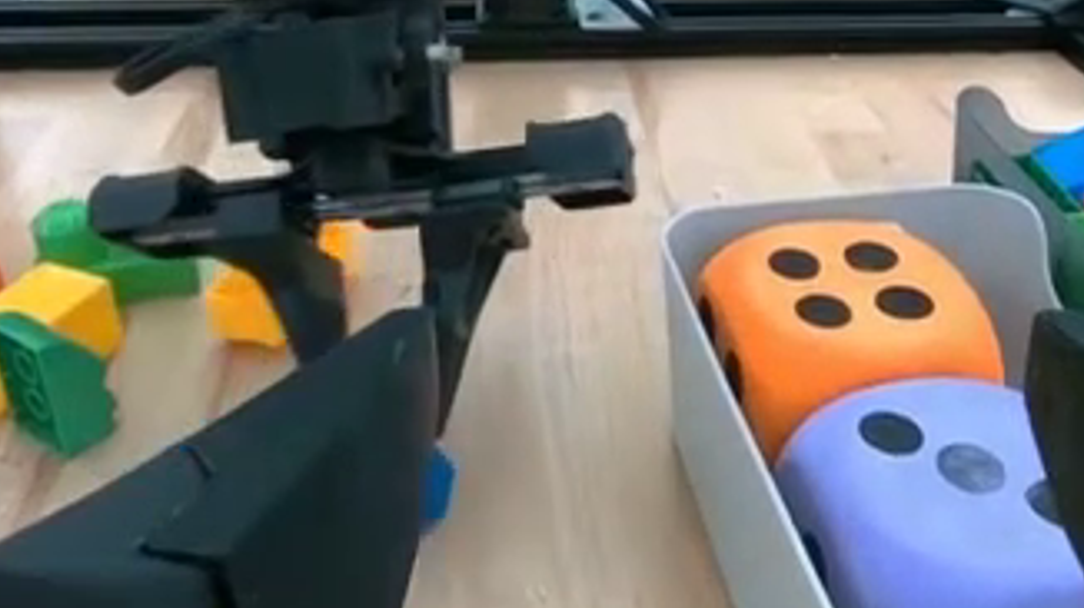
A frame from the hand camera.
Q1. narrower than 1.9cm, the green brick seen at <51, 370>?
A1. No

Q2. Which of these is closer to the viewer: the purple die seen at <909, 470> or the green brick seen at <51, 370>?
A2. The purple die

